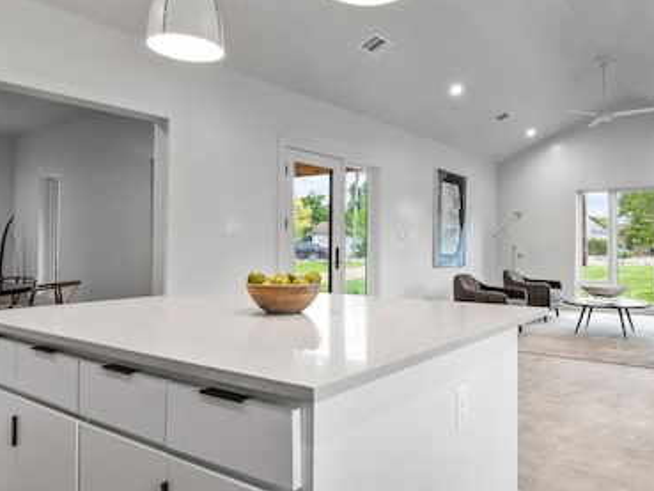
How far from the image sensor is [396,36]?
14.7ft

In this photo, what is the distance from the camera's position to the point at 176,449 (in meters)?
1.26

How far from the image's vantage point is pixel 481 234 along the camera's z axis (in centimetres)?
861

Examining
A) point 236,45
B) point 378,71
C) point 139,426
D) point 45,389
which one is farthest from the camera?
point 378,71

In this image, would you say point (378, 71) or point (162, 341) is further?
point (378, 71)

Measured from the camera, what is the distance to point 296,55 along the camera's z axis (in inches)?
179

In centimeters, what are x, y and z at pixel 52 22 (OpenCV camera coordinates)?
(-166, -139, 359)

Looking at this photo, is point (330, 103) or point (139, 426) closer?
point (139, 426)

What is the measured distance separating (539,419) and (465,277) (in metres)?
3.43

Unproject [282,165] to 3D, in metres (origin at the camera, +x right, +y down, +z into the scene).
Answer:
(-0.38, -0.75, 5.05)

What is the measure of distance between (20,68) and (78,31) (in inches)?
18.1

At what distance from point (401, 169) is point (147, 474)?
18.9 feet

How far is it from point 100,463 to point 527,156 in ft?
28.0

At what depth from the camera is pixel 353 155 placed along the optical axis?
5.91 meters

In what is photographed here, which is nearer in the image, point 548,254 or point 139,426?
point 139,426

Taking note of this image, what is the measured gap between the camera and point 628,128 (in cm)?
760

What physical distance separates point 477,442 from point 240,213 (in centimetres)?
343

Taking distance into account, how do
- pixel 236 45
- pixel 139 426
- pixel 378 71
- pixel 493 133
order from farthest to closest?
1. pixel 493 133
2. pixel 378 71
3. pixel 236 45
4. pixel 139 426

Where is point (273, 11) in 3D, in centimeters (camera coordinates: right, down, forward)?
(-36, -171, 392)

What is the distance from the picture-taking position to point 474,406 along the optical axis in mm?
1555

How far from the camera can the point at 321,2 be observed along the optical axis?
3867 mm

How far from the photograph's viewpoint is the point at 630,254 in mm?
7733

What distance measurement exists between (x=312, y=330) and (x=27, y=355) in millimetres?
899
